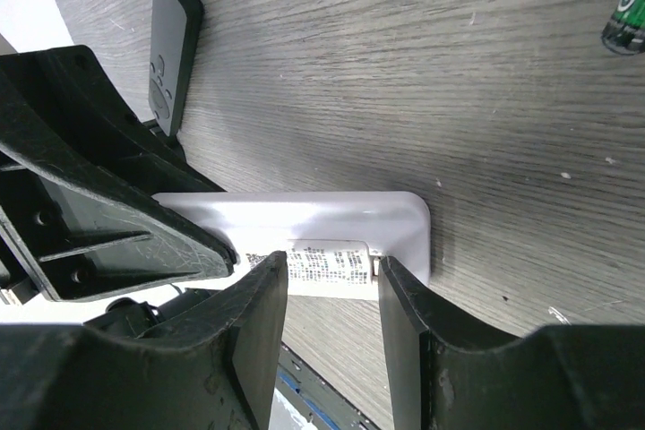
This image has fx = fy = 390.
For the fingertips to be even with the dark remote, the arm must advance 6.3 inches.
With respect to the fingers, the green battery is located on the right.
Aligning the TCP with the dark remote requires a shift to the left.
